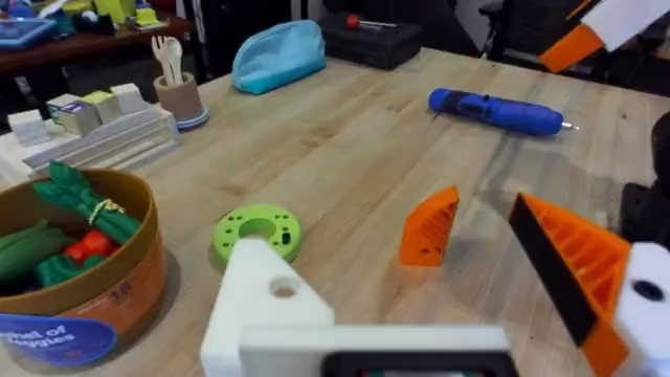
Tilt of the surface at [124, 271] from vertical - 6°
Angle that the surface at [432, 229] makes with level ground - 89°
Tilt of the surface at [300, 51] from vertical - 31°
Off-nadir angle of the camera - 53°
